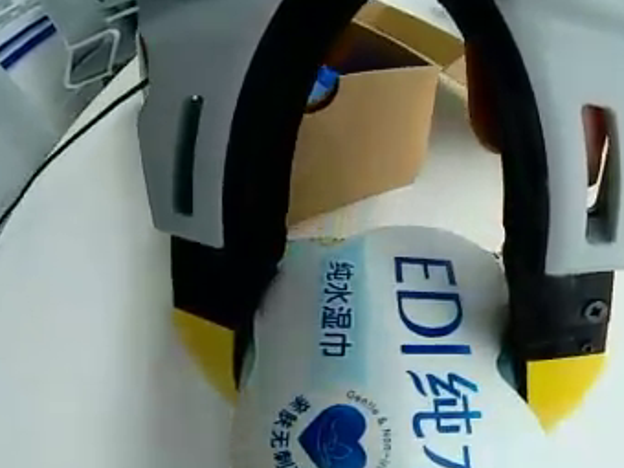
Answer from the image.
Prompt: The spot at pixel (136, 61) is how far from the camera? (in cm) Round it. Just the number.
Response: 52

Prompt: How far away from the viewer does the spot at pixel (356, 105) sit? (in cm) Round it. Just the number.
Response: 20

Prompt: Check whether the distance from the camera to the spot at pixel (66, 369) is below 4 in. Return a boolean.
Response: false

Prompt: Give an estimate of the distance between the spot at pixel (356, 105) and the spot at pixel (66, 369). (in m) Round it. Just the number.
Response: 0.21

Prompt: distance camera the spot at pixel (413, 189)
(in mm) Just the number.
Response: 261

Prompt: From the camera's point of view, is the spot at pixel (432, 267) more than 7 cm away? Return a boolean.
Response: true

